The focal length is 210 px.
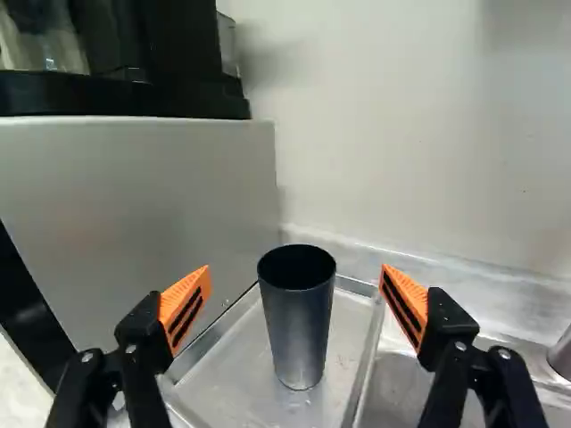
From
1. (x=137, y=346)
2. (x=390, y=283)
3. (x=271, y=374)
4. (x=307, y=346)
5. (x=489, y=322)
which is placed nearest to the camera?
(x=137, y=346)

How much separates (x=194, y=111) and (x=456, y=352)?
0.353 m

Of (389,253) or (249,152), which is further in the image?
(389,253)

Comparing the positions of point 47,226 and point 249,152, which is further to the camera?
point 249,152

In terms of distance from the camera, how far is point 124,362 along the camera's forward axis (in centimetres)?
9.7

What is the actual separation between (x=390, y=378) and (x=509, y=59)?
467 millimetres

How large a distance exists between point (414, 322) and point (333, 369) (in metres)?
0.221

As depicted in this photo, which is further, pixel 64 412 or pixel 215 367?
pixel 215 367

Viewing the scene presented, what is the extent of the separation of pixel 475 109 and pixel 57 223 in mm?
502

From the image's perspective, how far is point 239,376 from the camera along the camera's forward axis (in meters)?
0.286

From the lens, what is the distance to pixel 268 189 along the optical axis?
410 millimetres

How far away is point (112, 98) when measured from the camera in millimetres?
210

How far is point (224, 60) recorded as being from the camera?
339mm

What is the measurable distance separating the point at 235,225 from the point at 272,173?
0.128m

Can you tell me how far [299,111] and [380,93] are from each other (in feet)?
0.498

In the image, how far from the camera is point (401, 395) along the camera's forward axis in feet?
0.947

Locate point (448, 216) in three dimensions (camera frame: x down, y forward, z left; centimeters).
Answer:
(-1.0, 36.9, -26.9)

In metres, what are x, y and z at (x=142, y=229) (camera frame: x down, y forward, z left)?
(0.008, 0.228, 0.162)

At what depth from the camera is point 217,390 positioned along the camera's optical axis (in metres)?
0.270

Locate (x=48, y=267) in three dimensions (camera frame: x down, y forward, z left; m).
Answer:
(0.036, 0.166, 0.197)

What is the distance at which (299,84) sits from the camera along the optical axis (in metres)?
0.408

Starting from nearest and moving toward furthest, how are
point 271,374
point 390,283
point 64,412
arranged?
point 64,412
point 390,283
point 271,374

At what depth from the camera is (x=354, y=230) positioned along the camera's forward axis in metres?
0.459
